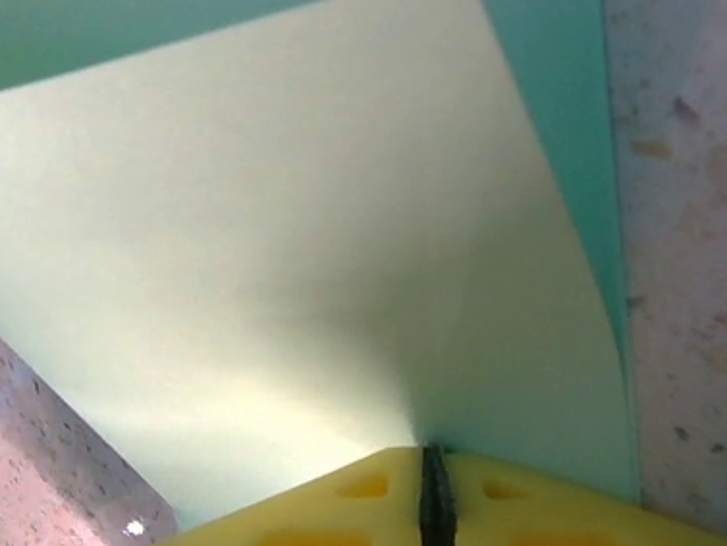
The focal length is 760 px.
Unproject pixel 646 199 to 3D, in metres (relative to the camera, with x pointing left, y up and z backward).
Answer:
(-0.023, 0.006, -0.060)

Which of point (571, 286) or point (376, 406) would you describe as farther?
point (376, 406)

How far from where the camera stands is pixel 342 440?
104 mm

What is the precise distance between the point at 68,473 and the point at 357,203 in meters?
0.154

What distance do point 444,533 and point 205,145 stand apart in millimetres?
50

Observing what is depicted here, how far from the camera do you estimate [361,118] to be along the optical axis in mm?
73

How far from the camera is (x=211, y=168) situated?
0.295 ft

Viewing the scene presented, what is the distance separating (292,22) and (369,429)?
0.052 m

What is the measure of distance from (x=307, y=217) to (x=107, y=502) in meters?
0.134

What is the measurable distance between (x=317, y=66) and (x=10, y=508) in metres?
0.238

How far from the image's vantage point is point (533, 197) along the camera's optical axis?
67 millimetres

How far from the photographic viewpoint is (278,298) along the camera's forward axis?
0.312 ft

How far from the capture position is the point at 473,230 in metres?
0.073

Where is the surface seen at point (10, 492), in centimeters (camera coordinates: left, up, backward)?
(11.0, -6.8, -25.2)

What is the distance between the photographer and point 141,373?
128 mm

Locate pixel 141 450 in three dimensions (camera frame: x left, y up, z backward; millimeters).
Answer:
(40, -32, -145)

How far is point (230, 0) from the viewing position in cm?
7.9

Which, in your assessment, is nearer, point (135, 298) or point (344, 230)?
point (344, 230)

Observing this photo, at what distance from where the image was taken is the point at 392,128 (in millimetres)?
72

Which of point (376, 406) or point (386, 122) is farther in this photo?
point (376, 406)

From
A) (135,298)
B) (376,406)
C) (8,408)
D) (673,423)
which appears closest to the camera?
(673,423)

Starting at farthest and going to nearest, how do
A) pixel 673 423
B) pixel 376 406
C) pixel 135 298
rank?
pixel 135 298
pixel 376 406
pixel 673 423
